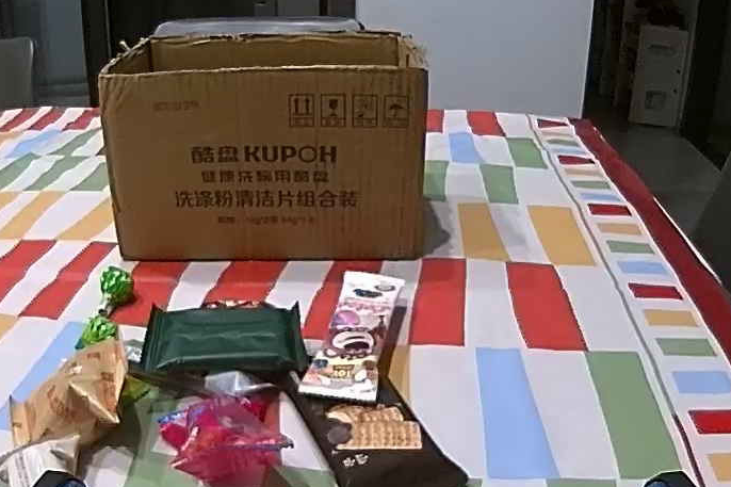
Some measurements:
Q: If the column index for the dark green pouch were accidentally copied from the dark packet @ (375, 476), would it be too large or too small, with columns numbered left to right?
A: Too large
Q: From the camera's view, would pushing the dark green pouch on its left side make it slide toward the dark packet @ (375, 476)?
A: Yes
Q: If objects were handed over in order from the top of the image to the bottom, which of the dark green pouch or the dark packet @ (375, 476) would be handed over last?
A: The dark packet
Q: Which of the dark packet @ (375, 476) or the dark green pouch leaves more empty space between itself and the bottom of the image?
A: The dark green pouch
